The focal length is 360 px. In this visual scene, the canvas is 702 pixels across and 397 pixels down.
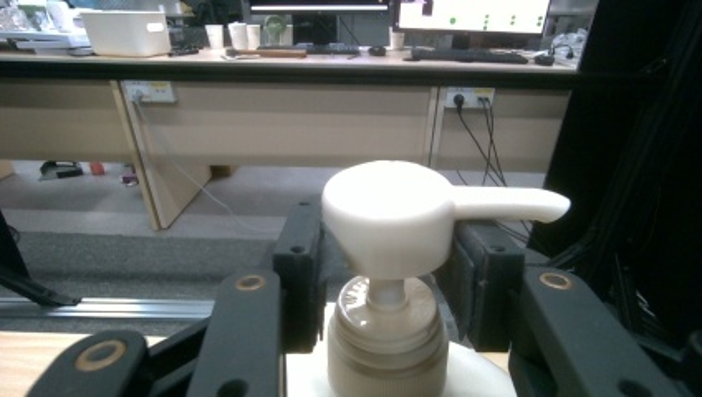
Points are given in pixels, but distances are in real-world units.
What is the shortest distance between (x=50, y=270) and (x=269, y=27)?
1.34m

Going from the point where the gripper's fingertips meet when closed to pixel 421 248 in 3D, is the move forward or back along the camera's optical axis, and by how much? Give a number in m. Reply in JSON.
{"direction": "back", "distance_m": 0.031}

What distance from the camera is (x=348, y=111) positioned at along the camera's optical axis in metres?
1.35

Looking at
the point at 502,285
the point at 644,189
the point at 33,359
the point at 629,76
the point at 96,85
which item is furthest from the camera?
the point at 96,85

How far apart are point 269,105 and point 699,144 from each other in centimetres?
125.7

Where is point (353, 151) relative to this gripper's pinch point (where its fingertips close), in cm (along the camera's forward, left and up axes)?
(131.9, -0.6, 20.1)

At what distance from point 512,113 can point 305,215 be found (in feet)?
4.69

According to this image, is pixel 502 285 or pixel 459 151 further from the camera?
pixel 459 151

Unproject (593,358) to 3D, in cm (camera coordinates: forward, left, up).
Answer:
(5.2, -3.6, -2.3)

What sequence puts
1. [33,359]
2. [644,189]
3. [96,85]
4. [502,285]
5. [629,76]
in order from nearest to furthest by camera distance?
1. [502,285]
2. [33,359]
3. [629,76]
4. [644,189]
5. [96,85]

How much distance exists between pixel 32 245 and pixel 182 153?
2.558ft

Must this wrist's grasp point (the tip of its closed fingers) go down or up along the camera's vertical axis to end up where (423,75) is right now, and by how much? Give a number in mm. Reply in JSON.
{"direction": "up", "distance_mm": 306}

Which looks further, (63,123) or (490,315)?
(63,123)

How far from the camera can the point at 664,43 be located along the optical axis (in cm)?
83.0

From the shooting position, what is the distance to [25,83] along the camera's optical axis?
1339mm

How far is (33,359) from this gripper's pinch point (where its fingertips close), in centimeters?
40.4

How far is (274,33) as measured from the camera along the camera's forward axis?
5.284 feet

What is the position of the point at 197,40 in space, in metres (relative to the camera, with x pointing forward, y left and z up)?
(1.571, 0.668, 0.701)

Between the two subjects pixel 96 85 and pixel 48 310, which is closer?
pixel 48 310

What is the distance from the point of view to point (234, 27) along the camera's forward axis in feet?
4.92

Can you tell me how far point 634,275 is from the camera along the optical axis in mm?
1067

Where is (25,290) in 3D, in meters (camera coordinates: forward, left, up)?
(1.131, 1.028, -0.288)

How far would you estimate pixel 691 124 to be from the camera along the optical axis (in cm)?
85.5

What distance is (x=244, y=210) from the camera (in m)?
1.80

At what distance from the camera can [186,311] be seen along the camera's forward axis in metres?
1.17

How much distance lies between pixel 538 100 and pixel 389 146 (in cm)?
56.8

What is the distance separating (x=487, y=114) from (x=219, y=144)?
104.7 centimetres
